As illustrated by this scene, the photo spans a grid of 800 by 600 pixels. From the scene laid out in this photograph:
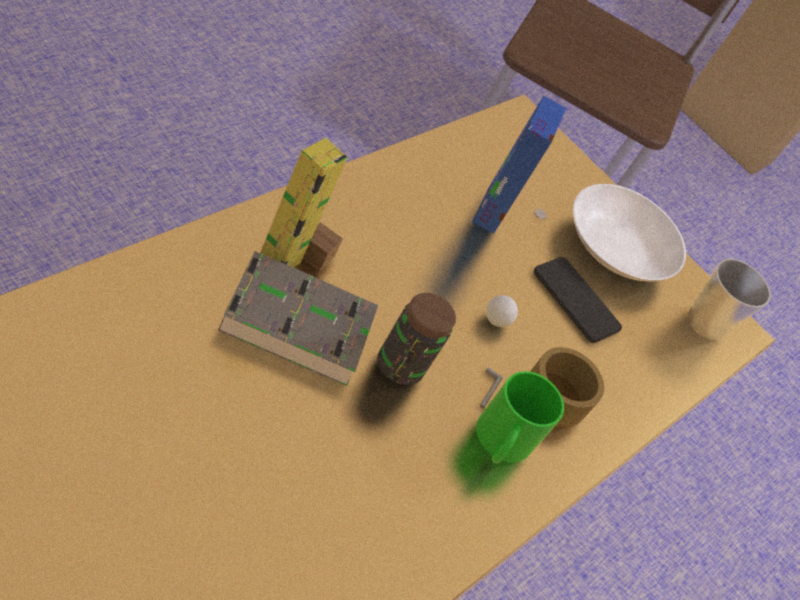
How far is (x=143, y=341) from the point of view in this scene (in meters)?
1.264

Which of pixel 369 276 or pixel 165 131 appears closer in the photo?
pixel 369 276

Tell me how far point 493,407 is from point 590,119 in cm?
215.5

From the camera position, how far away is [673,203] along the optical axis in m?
3.198

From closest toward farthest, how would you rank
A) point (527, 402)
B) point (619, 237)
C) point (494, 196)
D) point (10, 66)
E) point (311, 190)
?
point (311, 190) < point (527, 402) < point (494, 196) < point (619, 237) < point (10, 66)

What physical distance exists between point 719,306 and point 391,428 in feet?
1.811

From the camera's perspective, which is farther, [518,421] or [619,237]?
[619,237]

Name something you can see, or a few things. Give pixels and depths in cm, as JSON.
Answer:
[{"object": "hex key", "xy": [492, 387], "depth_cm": 140.3}, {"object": "phone", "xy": [577, 299], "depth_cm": 156.1}]

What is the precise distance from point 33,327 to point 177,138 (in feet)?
4.861

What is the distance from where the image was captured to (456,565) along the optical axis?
1228mm

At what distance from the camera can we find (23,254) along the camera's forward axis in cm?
227.0

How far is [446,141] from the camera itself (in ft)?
5.549

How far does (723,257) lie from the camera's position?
3122mm

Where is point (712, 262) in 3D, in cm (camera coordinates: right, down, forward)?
(88.4, -10.6, 308.9)

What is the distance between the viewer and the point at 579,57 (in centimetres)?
263.1

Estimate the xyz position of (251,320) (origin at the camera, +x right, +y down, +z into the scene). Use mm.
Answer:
(-177, 24, 1300)

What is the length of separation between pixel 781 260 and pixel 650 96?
2.826ft

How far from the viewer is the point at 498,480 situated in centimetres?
132.2
